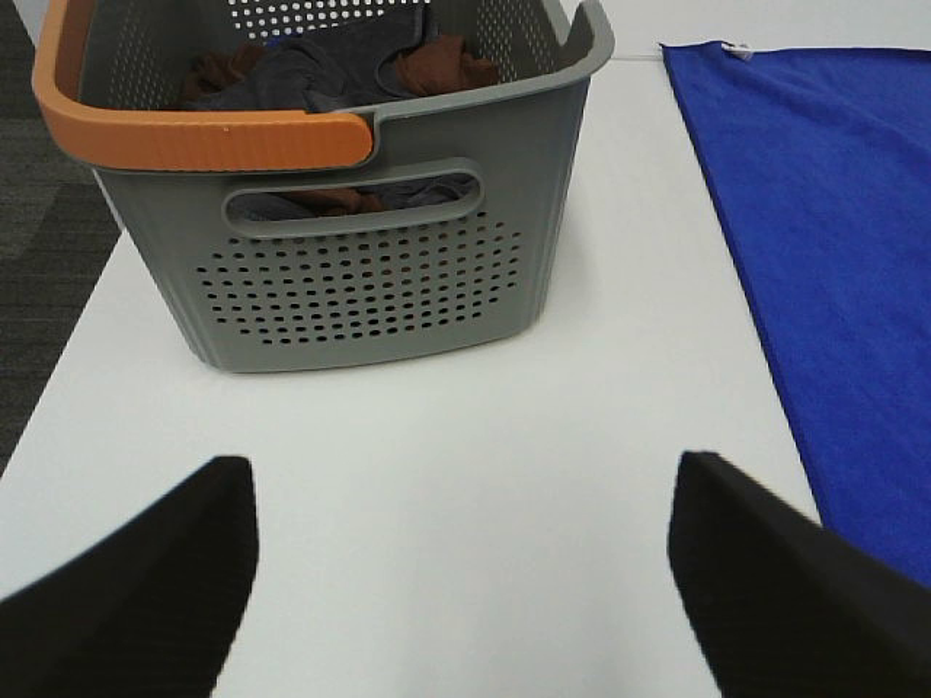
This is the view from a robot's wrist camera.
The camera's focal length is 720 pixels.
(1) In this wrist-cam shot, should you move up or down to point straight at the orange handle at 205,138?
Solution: Up.
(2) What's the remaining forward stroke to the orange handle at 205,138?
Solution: 19.8 centimeters more.
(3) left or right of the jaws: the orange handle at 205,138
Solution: left
